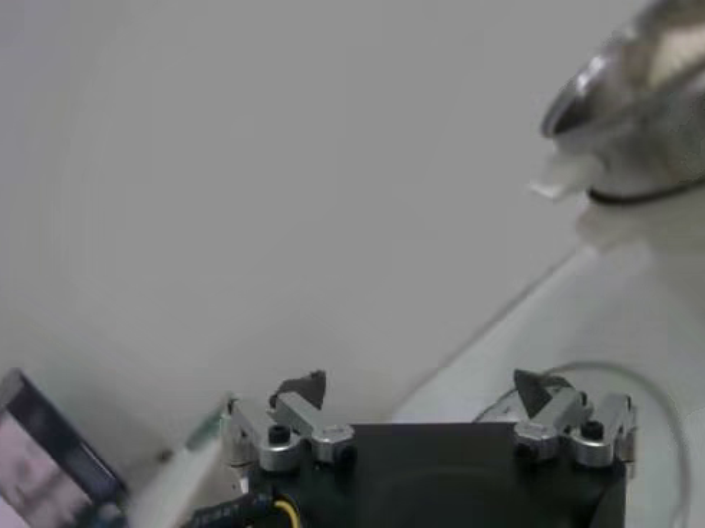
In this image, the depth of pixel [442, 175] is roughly 67.1 centimeters.
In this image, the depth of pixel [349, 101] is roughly 65.8 centimeters.
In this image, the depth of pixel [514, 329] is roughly 64.6 centimeters.
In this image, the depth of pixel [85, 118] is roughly 69.5 centimeters.
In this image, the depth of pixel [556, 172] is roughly 35.9 centimeters.
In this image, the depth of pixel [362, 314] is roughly 73.3 centimeters.
